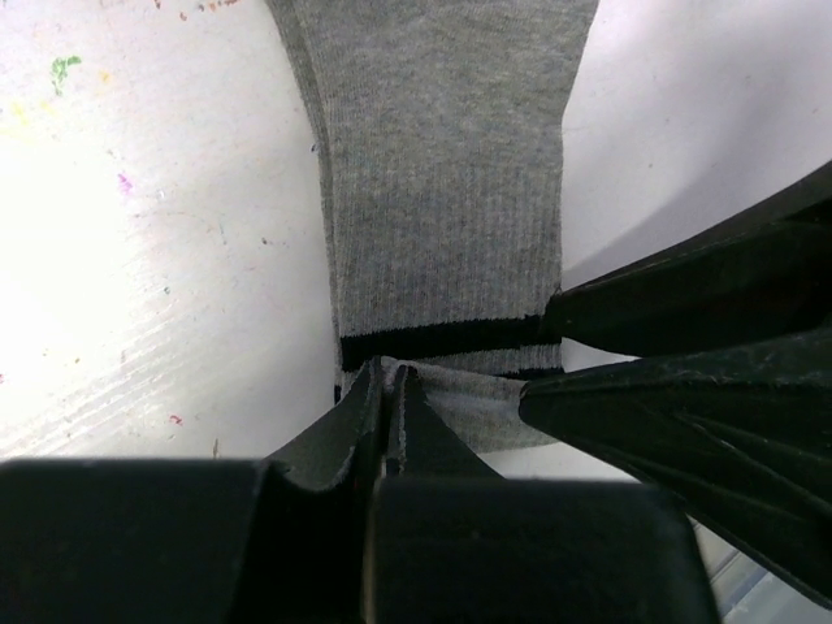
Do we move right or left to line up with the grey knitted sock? right
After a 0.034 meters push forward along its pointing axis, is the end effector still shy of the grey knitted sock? yes
